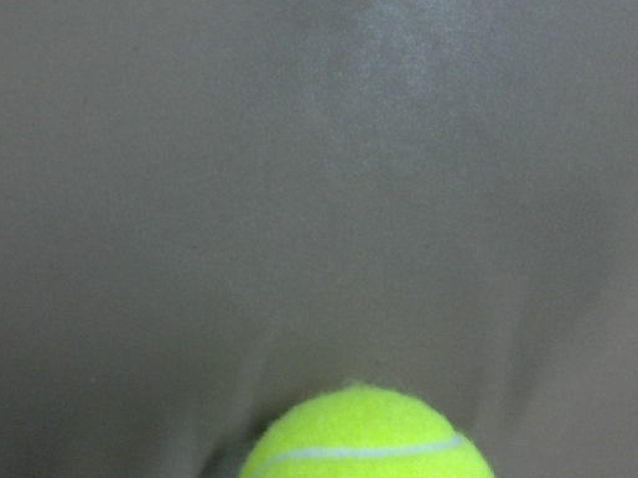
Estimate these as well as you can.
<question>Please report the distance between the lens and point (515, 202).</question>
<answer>18.4cm</answer>
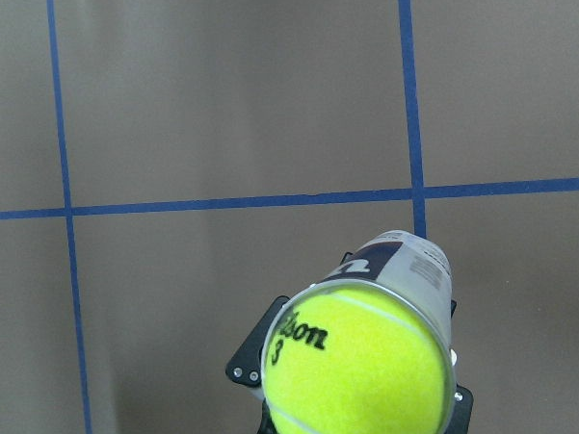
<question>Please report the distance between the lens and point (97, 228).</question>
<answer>51.6cm</answer>
